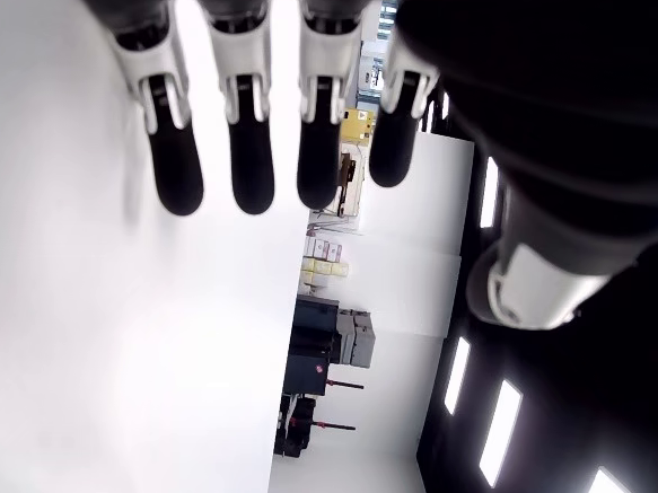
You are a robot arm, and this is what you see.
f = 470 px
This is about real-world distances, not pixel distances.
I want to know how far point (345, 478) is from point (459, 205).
9.6 ft
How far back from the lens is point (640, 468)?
6.2 ft
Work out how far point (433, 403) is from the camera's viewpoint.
15.4 ft
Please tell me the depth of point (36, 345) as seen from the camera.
0.3 ft
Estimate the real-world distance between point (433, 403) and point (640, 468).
9.5 ft
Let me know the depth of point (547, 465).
8.7 ft
